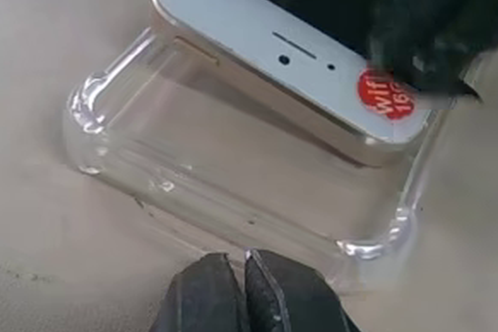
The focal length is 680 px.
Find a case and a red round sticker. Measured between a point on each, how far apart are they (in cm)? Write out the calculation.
Case: pixel (230, 178), depth ≈ 11.6 cm
Red round sticker: pixel (377, 91), depth ≈ 11.2 cm
Offset in the image plane ≈ 2.8 cm
Depth offset = 11.6 − 11.2 = 0.4 cm
Distance = √(offset in the image plane² + depth offset²) = √(2.8² + 0.4²) = 2.8 cm
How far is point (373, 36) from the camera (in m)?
0.114
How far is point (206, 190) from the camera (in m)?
0.114
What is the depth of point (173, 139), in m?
0.118
